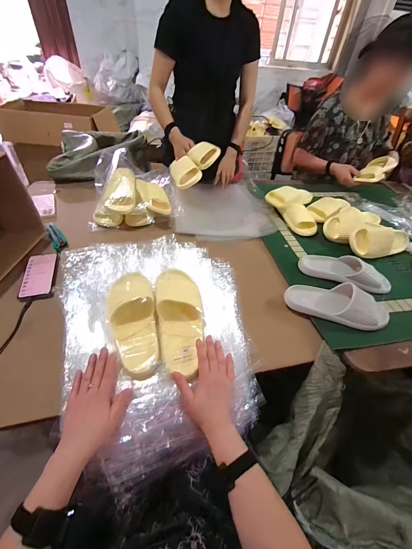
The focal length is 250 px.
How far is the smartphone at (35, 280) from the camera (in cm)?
64.6
